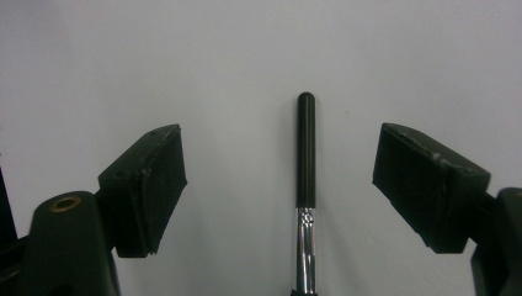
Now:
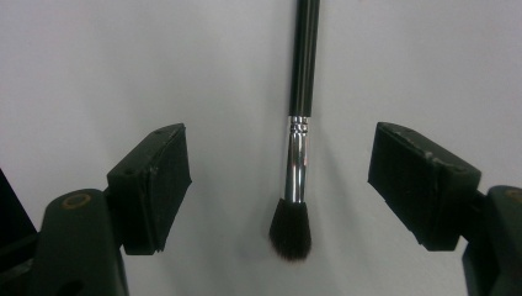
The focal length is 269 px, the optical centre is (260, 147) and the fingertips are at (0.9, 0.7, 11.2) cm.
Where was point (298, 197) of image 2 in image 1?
[310, 288]
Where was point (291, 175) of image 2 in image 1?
[301, 265]
